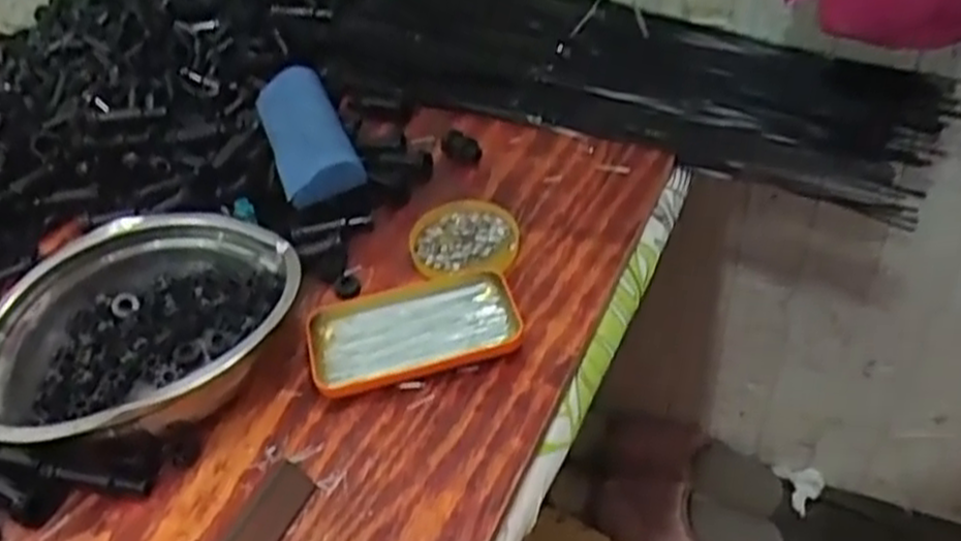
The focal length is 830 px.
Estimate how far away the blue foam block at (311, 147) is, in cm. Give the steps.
Edge pixels: (279, 72), (330, 198)
Physical size ~ 11.3 cm
Apparent size = sqrt((330 - 279)**2 + (198 - 72)**2) = 136 px
Distance from the camera = focal length * physical size / apparent size = 830 * 11.3 / 136 = 69.0 cm
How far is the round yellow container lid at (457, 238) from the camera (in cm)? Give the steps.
Edge pixels: (408, 238), (520, 238)
Physical size ~ 8.5 cm
Apparent size = 520 - 408 = 112 px
Distance from the camera = focal length * physical size / apparent size = 830 * 8.5 / 112 = 63.0 cm
